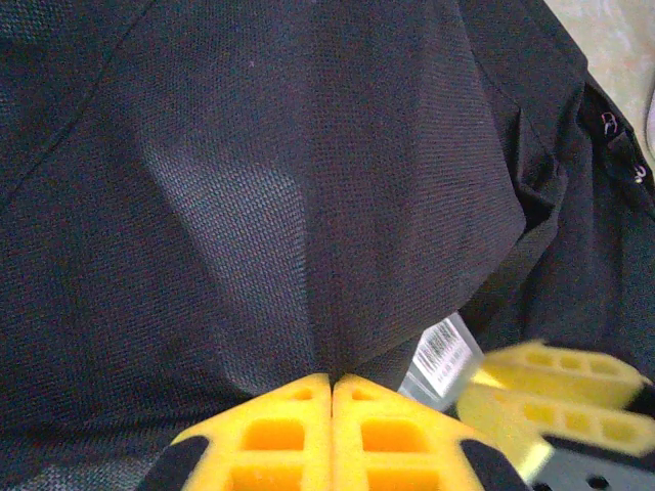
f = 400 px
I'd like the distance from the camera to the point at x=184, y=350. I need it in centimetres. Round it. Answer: Estimated at 11 cm.
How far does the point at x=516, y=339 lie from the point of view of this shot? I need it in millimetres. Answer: About 238 mm from the camera.
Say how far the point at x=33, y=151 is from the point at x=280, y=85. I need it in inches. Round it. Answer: I get 3 in.
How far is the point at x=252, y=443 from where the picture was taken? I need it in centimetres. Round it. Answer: Roughly 7 cm.
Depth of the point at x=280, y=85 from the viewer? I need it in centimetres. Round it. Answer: 11 cm, roughly.
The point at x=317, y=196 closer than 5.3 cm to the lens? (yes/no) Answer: no
